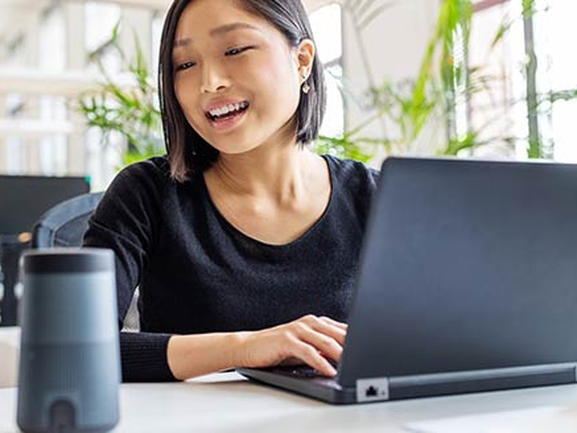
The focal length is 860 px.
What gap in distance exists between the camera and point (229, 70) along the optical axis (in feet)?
4.23

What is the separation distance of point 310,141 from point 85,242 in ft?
1.54

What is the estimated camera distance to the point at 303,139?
1500 millimetres

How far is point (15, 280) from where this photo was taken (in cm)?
364

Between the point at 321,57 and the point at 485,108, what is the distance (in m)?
2.47

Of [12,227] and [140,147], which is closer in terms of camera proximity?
[140,147]

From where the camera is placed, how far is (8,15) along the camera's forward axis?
10593 mm

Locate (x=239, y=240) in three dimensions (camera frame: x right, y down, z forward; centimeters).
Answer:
(-8, 4, 135)

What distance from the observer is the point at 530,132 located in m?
3.09

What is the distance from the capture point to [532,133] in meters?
2.85

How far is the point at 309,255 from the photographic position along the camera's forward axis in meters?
1.36

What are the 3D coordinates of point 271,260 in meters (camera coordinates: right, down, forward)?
(-0.03, 0.07, 1.34)

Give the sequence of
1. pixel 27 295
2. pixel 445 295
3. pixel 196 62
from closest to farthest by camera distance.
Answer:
pixel 27 295, pixel 445 295, pixel 196 62

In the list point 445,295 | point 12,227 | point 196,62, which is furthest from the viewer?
point 12,227

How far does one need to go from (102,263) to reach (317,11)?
174 centimetres

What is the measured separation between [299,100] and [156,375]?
61cm

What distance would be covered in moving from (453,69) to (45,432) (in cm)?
203

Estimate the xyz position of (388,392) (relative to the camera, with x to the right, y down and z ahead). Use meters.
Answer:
(0.10, 0.18, 0.89)

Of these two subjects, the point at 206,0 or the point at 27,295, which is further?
the point at 206,0

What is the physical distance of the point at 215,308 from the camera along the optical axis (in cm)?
133

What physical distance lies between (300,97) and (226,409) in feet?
2.47

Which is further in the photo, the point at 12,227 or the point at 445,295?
the point at 12,227

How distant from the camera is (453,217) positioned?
2.68ft
